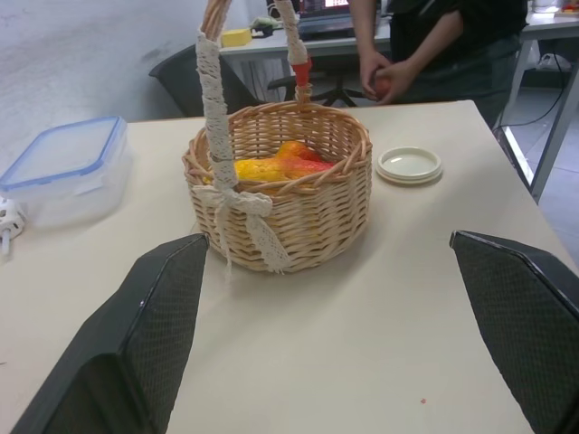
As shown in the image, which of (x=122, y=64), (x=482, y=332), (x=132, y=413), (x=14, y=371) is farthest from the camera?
(x=122, y=64)

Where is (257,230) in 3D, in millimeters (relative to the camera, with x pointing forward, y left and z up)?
(297, 26, -10)

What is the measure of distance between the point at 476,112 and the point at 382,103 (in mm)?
263

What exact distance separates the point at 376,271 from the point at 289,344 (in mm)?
115

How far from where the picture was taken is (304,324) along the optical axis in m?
0.31

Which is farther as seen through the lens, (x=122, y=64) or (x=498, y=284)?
(x=122, y=64)

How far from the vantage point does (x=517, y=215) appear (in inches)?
15.89

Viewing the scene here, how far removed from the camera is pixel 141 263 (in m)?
0.07

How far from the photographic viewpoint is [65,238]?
1.572ft

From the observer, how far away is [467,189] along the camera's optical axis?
456 millimetres

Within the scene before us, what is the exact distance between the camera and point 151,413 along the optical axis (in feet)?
0.21

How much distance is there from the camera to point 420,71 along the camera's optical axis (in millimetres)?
914

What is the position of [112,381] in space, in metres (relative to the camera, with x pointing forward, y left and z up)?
(0.058, 0.029, -0.027)

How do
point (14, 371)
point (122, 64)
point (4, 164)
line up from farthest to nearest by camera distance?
point (122, 64), point (4, 164), point (14, 371)

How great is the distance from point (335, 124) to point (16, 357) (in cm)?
40.8

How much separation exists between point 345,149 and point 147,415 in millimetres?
389

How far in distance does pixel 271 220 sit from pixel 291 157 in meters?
0.15

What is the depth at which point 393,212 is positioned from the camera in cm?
42.7

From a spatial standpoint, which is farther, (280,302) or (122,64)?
(122,64)

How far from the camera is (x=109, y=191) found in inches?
20.26

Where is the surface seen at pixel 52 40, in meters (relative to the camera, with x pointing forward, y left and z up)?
(0.690, 0.466, 0.351)

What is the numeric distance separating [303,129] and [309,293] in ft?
0.72
